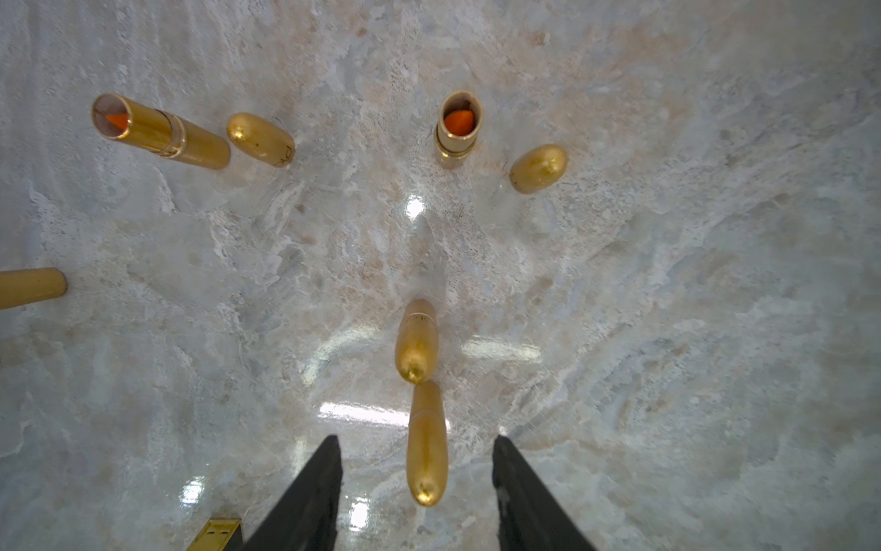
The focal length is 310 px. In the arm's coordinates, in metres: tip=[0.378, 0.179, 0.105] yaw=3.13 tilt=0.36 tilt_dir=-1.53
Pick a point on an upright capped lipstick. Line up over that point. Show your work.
Upright capped lipstick: pixel (426, 444)
Going straight down, the gripper lands at: (427, 346)
Error right in the picture ~ 0.000 m
Error up in the picture ~ -0.023 m
Picture right, in the arm's axes = (cos(yaw), sin(yaw)) = (cos(3.13), sin(3.13)) = (-1.000, 0.012)
Picture up, in the arm's axes = (-sin(yaw), cos(yaw)) = (-0.012, -1.000)
Move = error right * picture right + error up * picture up = 0.000 * (-1.000, 0.012) + (-0.023) * (-0.012, -1.000) = (0.000, 0.023) m
New position = tip + move = (0.378, 0.179) + (0.000, 0.023) = (0.378, 0.202) m
Distance to move = sqrt(0.000**2 + 0.023**2) = 0.023 m
Lined up already (within 0.02 m)? 0.023 >= 0.02, so no
